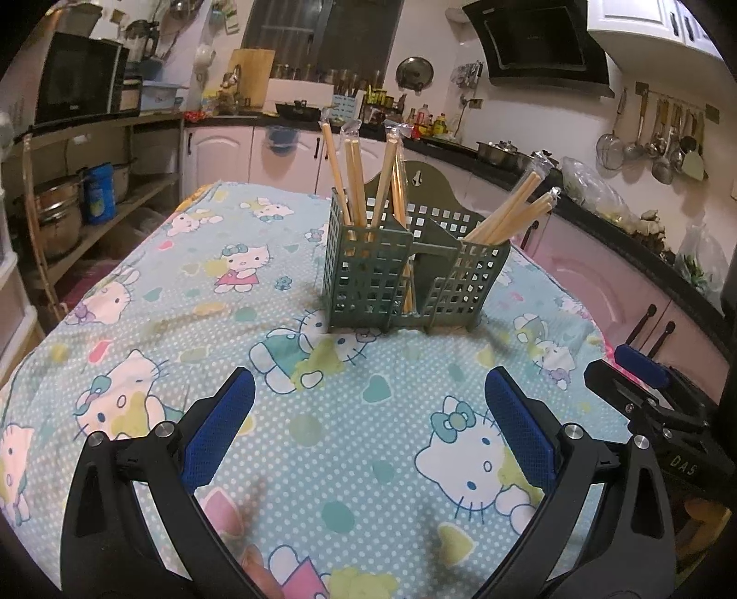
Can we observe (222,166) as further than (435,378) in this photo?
Yes

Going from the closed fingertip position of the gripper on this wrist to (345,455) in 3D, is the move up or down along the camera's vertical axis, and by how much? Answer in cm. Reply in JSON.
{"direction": "down", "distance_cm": 7.1}

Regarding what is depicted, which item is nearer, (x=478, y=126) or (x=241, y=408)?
(x=241, y=408)

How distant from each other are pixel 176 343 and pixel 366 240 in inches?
7.37

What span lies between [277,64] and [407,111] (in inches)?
41.81

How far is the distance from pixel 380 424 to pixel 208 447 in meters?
0.145

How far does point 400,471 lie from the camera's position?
0.162m

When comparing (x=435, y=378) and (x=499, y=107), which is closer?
(x=435, y=378)

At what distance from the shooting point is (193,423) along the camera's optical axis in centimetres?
6.8

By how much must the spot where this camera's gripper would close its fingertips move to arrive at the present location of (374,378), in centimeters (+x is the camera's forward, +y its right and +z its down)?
(9.8, 0.6, 3.5)

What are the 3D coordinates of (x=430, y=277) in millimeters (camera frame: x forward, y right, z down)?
(269, 61, -16)

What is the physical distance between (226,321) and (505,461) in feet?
0.885

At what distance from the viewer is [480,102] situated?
1496 millimetres

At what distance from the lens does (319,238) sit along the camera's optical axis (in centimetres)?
43.4

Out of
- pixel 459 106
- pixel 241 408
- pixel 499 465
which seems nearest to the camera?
pixel 241 408

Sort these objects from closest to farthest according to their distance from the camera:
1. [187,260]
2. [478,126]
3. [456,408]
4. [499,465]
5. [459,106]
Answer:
[499,465] → [456,408] → [187,260] → [478,126] → [459,106]

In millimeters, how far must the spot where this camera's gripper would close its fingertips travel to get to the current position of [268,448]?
95

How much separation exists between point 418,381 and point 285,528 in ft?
0.527

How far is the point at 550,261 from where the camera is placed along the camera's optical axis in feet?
1.991

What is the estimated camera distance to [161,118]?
0.860 meters

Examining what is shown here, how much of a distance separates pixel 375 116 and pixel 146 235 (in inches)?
65.57

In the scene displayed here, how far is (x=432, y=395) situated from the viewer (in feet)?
0.731

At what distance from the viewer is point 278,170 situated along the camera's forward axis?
4.728 feet

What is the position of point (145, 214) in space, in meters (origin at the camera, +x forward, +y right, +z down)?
(0.981, -1.032, -0.368)

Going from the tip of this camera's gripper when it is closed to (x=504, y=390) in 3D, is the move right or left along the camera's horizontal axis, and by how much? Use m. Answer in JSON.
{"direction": "right", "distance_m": 0.051}

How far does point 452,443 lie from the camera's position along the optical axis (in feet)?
0.608

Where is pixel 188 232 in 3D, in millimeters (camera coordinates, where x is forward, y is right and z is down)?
(368, -276, -94)
